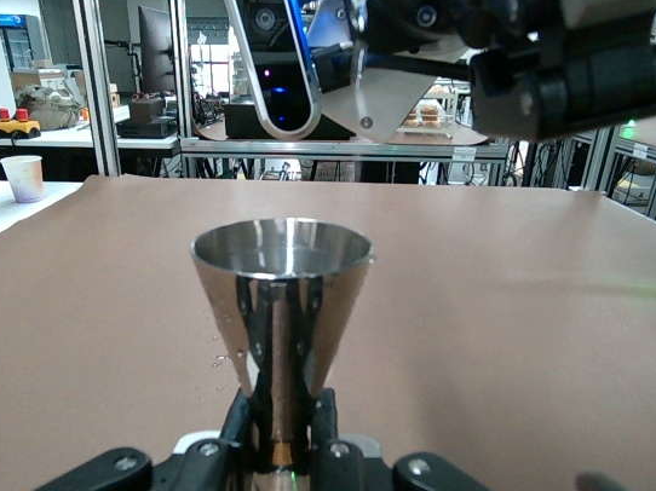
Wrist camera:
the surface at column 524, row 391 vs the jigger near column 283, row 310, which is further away the surface at column 524, row 391
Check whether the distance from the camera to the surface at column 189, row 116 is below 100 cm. nope
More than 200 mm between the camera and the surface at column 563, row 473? yep
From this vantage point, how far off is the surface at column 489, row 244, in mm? roughly 779 mm
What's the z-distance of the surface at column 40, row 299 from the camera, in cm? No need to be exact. roughly 56 cm
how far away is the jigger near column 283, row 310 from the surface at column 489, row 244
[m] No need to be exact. roughly 0.73 m
